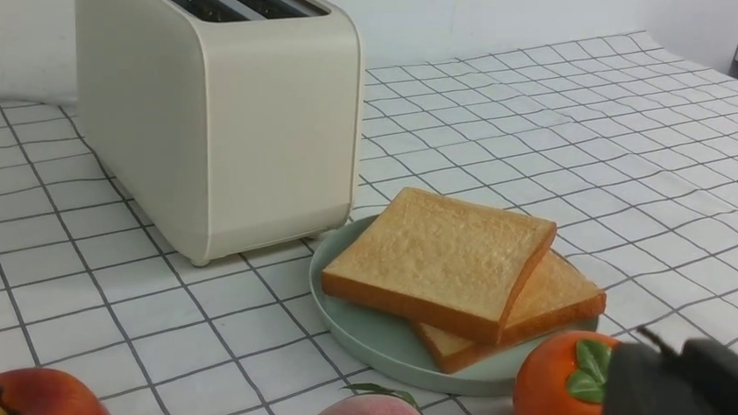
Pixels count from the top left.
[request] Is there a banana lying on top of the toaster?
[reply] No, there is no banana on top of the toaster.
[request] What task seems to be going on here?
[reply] Handling food items on a table
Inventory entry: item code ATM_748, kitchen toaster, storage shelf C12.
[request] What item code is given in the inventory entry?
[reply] The item code is ATM_748.
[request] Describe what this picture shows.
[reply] A cream-colored toaster stands on a white cloth with a dark grid pattern, beside a green plate holding two slices of bread, with some round red and orange fruits in the foreground.
[request] depth from camera for the plate at (365, 328)
Tell me briefly.
[reply] Around 48.9cm.
[request] Please report the distance between the lens and the bread machine at (216, 109). Tell me briefly.
[reply] The bread machine at (216, 109) sits about 46.4cm away.
